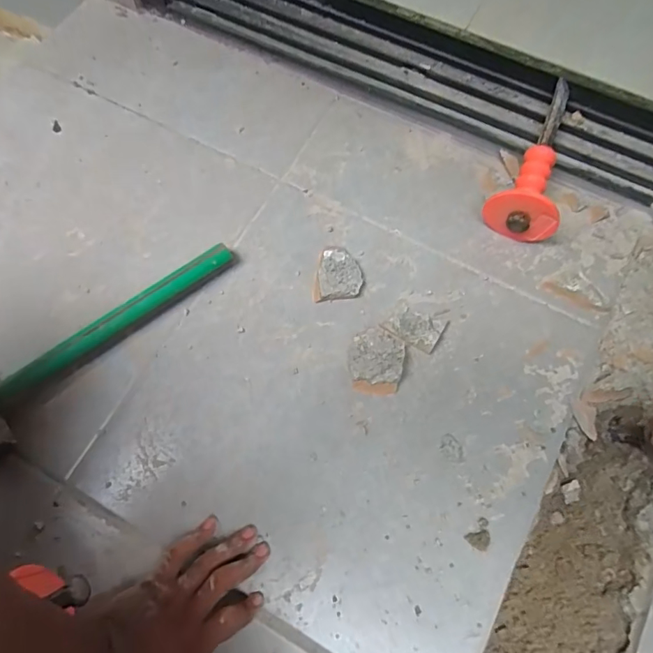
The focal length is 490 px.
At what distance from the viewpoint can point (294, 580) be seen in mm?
435

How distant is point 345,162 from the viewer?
605 mm

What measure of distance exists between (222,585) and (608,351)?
45.3 cm

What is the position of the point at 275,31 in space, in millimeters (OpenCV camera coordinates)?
(-70, -409, 672)

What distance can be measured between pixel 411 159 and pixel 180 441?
43.0cm

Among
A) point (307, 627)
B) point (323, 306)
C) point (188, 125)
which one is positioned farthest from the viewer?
point (188, 125)

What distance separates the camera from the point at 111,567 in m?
0.441

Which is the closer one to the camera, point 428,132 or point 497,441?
point 497,441

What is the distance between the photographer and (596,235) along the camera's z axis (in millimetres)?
569

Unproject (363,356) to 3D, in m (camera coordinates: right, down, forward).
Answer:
(0.038, 0.030, 0.494)

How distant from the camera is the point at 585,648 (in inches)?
18.22

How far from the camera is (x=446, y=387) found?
0.500 metres

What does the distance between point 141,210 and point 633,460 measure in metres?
0.614

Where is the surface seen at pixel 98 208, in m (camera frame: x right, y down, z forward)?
(-0.273, -0.141, 0.582)

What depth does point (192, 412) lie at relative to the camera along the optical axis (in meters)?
0.495

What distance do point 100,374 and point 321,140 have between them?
1.263 feet

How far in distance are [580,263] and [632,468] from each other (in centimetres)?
22.8

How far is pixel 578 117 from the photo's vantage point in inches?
24.08

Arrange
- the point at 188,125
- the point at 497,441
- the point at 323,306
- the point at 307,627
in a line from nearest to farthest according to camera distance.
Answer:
1. the point at 307,627
2. the point at 497,441
3. the point at 323,306
4. the point at 188,125

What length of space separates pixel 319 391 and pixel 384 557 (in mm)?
166

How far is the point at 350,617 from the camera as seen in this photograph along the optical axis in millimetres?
428

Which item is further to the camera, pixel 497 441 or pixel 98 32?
pixel 98 32

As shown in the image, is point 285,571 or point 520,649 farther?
point 520,649
